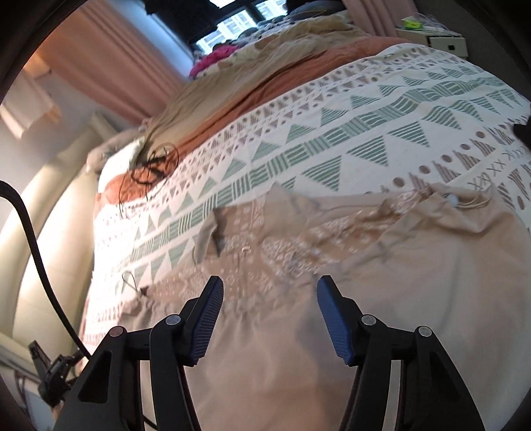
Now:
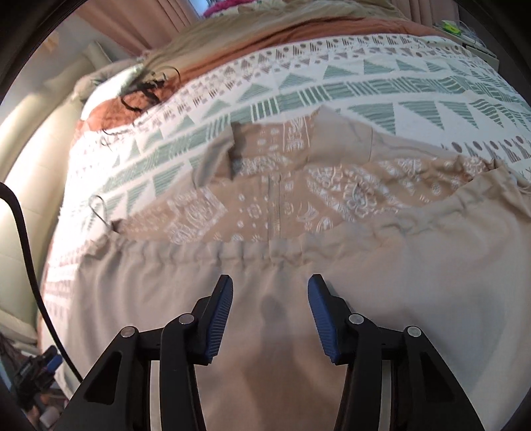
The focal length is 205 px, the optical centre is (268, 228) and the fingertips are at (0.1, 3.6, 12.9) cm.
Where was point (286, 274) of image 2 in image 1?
[247, 321]
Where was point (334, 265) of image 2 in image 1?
[272, 313]
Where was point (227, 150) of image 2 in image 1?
[211, 234]
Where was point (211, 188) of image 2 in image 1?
[204, 263]
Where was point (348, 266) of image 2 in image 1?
[280, 314]
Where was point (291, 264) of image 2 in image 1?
[250, 314]
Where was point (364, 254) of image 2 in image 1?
[289, 305]
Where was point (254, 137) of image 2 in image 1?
[232, 218]
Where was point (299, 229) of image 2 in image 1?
[256, 291]
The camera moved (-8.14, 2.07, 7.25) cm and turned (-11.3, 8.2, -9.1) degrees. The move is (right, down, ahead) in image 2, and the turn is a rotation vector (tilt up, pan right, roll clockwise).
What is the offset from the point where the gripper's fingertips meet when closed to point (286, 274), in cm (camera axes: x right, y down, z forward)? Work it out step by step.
In image 1: (247, 321)
Lens distortion: small
With the camera's turn undone = (247, 321) rotated by (11.3, -8.2, 9.1) degrees = (208, 271)
Shift in x = 208 - 286 = -78 px
Pixels from centre = 208 - 268 = -60 px
Depth = (focal length × move right - pixels from centre × move ahead) / shift = (205 × (-8.14) - (-60) × 7.25) / (-78) = (-1668.7 - (-435)) / (-78) = -1233.7 / (-78) = 15.8 cm
Right of the camera = (x - centre x) × depth / focal length = (286 - 268) × 15.8 / 205 = 1.4 cm
Down from the camera = (y - centre y) × depth / focal length = (274 - 228) × 15.8 / 205 = 3.5 cm
Offset = (right, down, depth) - fingertips = (1.4, 3.5, 15.8) - (0.1, 3.6, 12.9) = (1.3, -0.1, 2.9) cm
Would the fingertips close on that exact spot? no
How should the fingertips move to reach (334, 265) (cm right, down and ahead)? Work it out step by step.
In image 1: (272, 313)
Lens distortion: small
With the camera's turn undone = (272, 313) rotated by (11.3, -8.2, 9.1) degrees = (233, 267)
Shift in x = 233 - 334 = -101 px
Pixels from centre = 233 - 268 = -35 px
Depth = (focal length × move right - pixels from centre × move ahead) / shift = (205 × (-8.14) - (-35) × 7.25) / (-101) = (-1668.7 - (-253.75)) / (-101) = -1414.95 / (-101) = 14.0 cm
Right of the camera ≈ 4.8 cm
Down from the camera ≈ 2.6 cm
Offset = (right, down, depth) - fingertips = (4.8, 2.6, 14.0) - (0.1, 3.6, 12.9) = (4.7, -1.0, 1.1) cm
Would the fingertips close on that exact spot? maybe
